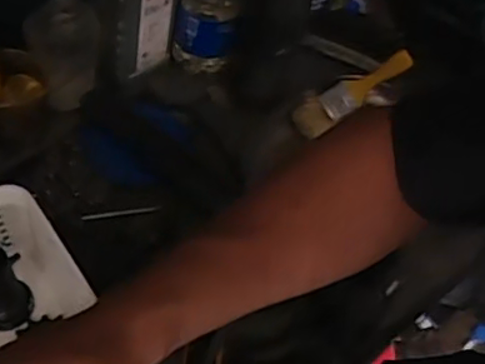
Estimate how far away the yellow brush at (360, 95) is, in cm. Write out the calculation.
Edge pixels: (297, 129), (408, 52)
Real span parallel to the image plane ≈ 14.4 cm
Apparent span = √((408 - 297)² + (129 - 52)²) = 135 px
Focal length ≈ 700 px
Depth = focal length · real span / apparent span = 700 · 14.4 / 135 = 74.7 cm
